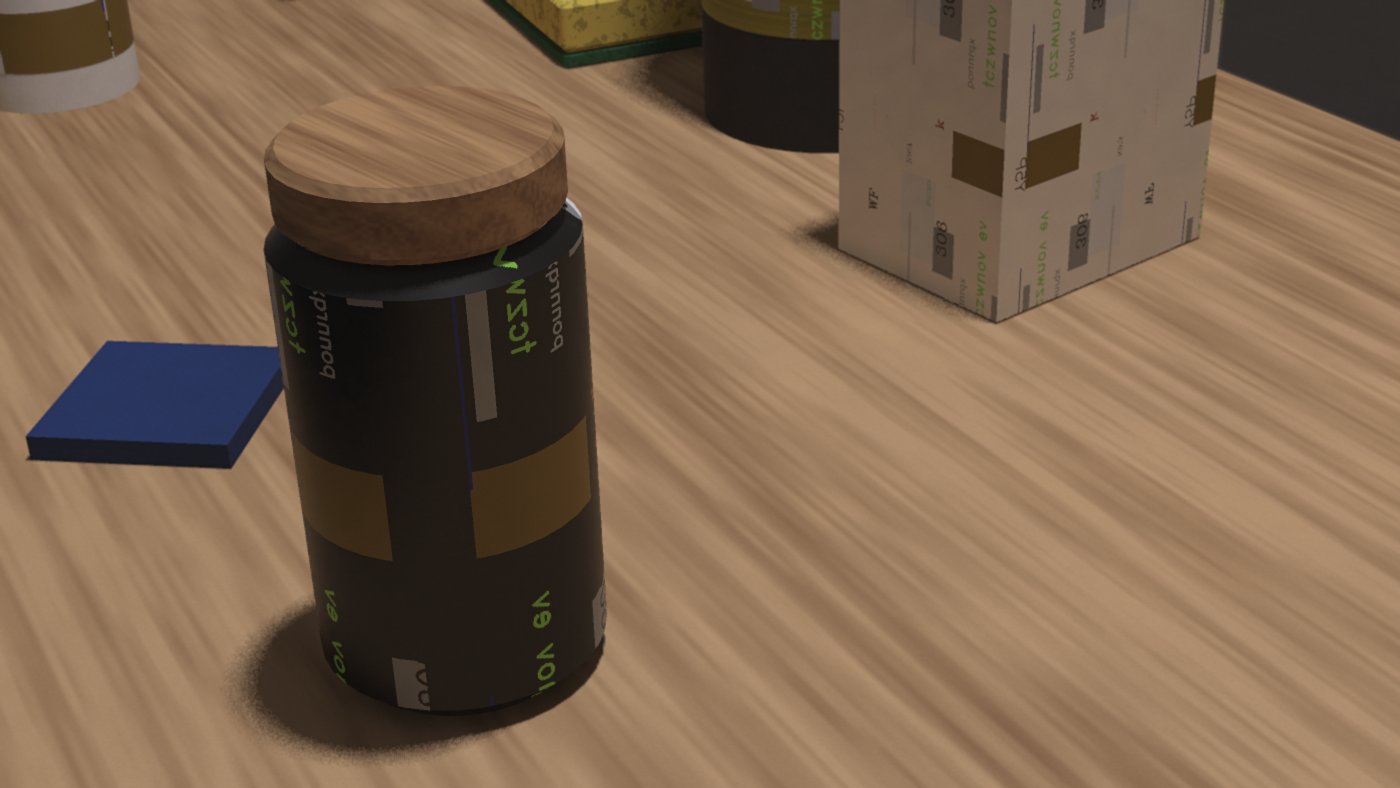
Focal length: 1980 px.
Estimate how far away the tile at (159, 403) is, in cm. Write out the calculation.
Actual span ≈ 5.5 cm
Endpoints: (56, 400), (270, 408)
Span in pixels = √((270 - 56)² + (408 - 400)²) = 214 px
Distance from the camera = focal length × actual span / span in pixels = 1980 × 5.5 / 214 = 50.9 cm
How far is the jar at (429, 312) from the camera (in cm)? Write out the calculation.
Actual span ≈ 12.5 cm
Endpoints: (409, 87), (466, 714)
Span in pixels = √((466 - 409)² + (714 - 87)²) = 630 px
Distance from the camera = focal length × actual span / span in pixels = 1980 × 12.5 / 630 = 39.3 cm
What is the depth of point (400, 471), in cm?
37.2
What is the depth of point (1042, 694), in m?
0.407
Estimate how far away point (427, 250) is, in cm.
35.3
